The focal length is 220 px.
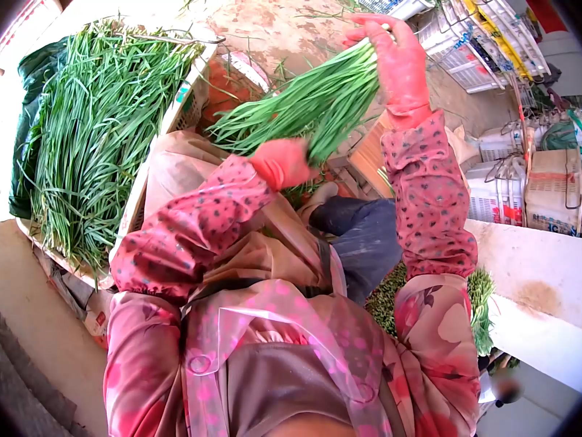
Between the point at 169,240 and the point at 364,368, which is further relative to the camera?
the point at 169,240

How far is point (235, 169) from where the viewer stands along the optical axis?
269mm

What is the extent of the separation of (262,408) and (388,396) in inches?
4.64

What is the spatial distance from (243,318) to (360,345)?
133 millimetres

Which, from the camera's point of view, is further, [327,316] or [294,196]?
[294,196]

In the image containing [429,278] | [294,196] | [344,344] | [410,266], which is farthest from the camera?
[294,196]

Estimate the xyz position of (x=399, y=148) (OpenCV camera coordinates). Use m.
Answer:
(0.124, -0.081, 0.226)

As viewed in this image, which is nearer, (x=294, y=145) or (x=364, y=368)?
(x=364, y=368)

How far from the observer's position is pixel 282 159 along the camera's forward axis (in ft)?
1.019

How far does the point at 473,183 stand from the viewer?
3.667ft

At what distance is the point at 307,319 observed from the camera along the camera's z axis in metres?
0.190

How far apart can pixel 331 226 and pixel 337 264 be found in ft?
0.757

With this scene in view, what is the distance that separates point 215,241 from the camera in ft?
0.892

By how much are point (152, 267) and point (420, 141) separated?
32.6cm

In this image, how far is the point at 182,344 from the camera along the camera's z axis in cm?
19.4

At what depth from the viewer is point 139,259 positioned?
0.195 metres

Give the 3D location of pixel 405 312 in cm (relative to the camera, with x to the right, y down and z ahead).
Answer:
(16.3, 13.2, 26.6)

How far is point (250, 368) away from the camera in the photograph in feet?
0.566

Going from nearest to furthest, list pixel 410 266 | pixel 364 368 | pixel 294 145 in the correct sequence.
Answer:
pixel 364 368
pixel 410 266
pixel 294 145

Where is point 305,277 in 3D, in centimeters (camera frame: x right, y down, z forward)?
(2.5, 10.2, 37.6)

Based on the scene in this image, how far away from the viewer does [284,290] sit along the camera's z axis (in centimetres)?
22.2

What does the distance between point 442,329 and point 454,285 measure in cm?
6.0

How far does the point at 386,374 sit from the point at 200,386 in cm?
18.4
